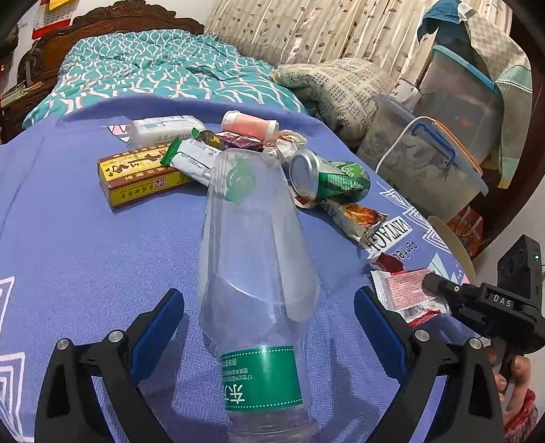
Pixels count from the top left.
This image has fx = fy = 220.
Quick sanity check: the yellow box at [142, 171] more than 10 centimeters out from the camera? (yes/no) Yes.
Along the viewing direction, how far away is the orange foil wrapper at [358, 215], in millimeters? 234 millimeters.
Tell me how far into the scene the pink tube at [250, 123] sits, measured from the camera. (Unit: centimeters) 31.9 centimeters.
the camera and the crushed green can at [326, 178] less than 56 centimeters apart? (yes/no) Yes.
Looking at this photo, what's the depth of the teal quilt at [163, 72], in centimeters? 66.1 centimeters.
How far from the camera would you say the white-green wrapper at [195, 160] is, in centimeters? 19.9 centimeters.
